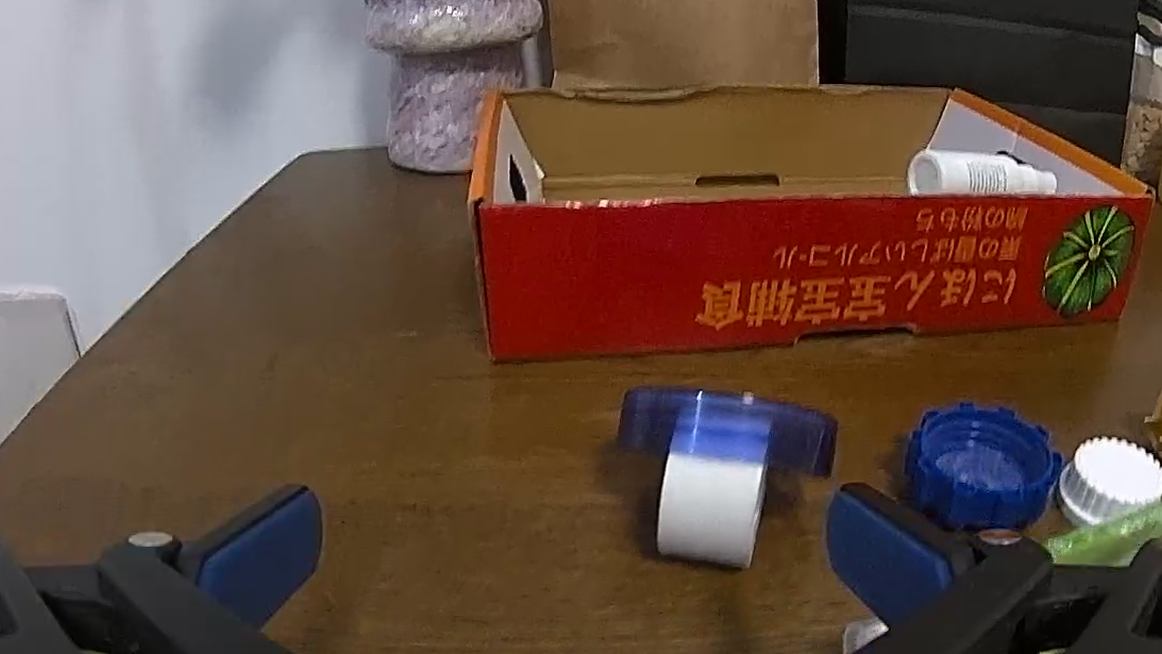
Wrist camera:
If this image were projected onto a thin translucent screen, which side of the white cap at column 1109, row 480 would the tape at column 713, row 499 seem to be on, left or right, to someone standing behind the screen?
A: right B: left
A

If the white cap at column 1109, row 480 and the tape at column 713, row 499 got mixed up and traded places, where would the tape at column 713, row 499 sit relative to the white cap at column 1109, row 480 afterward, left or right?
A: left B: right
B

